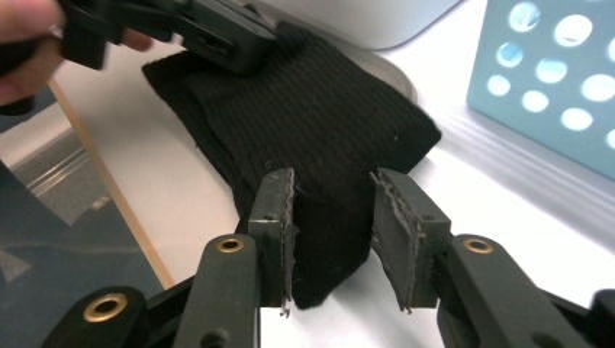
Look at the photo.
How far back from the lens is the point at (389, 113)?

Depth: 12.5cm.

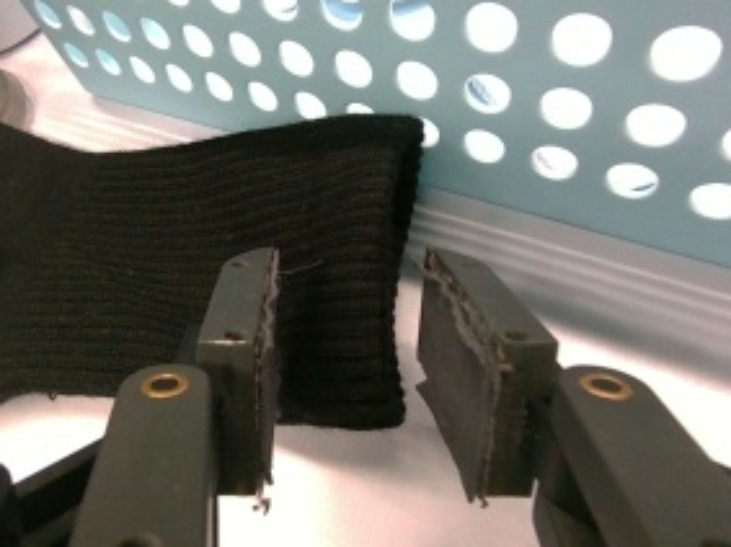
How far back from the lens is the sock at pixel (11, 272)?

Depth: 13.7cm.

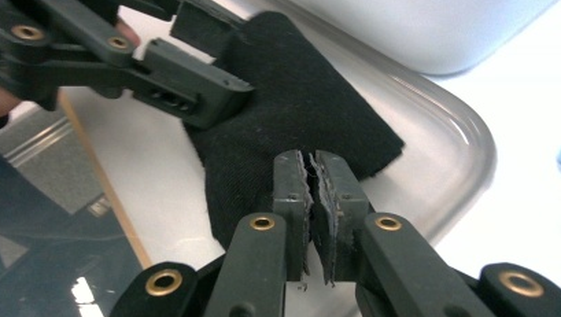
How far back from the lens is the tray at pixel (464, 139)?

Depth: 13.2cm.

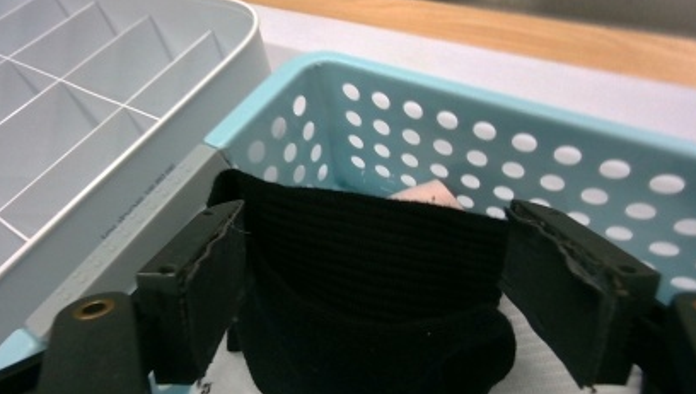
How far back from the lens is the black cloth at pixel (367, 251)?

Depth: 11.3cm.

